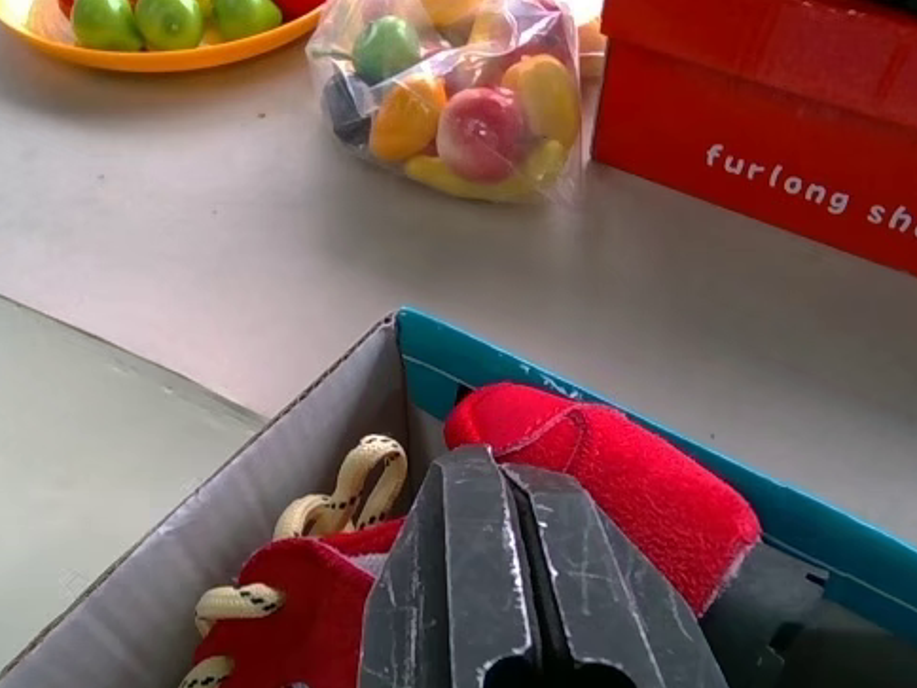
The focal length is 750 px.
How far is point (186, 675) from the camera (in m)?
0.128
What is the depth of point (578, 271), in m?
0.284
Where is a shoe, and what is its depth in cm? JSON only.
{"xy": [694, 527], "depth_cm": 10.3}
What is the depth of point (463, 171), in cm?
28.9
